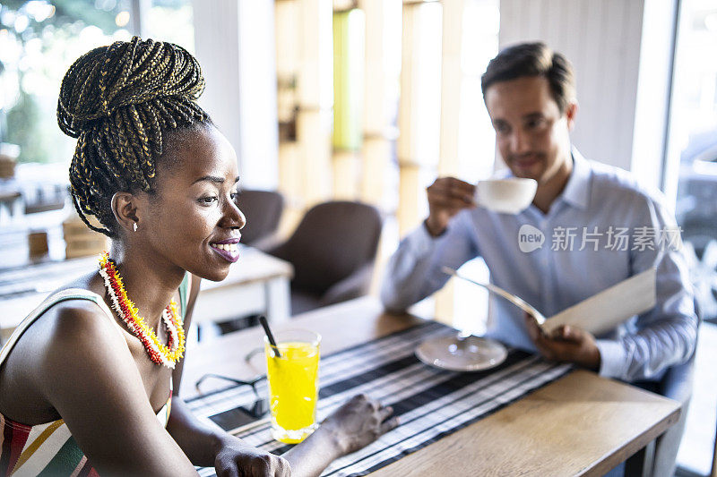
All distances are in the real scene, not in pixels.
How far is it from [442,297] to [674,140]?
4.20ft

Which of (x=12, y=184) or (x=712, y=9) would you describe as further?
(x=12, y=184)

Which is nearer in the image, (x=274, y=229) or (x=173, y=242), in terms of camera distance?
(x=173, y=242)

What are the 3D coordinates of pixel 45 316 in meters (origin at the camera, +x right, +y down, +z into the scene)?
(-0.33, 0.08, 0.65)

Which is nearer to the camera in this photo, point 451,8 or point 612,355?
point 612,355

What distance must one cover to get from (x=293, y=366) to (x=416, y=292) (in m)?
0.59

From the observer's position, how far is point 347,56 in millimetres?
3355

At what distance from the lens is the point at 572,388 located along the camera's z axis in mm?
1076

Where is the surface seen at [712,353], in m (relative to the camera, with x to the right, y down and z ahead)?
(1.30, 0.42, 2.23)

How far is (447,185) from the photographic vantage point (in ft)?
4.72

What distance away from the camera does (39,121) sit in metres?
3.32

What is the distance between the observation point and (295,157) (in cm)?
393

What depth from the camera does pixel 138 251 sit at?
0.73 m

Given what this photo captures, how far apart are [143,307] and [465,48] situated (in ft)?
7.02

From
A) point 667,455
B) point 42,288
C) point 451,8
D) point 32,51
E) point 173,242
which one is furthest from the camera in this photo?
point 32,51

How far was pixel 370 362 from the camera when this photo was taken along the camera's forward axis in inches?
46.6

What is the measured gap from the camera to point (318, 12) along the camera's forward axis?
136 inches

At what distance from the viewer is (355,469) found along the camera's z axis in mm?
840

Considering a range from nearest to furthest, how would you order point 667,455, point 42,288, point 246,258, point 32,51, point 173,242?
point 173,242 → point 667,455 → point 42,288 → point 246,258 → point 32,51

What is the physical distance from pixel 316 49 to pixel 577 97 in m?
1.96

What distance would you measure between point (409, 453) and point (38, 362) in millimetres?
508

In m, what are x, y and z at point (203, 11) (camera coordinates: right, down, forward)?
(-0.95, -1.39, 3.71)

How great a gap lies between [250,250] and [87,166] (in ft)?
5.04
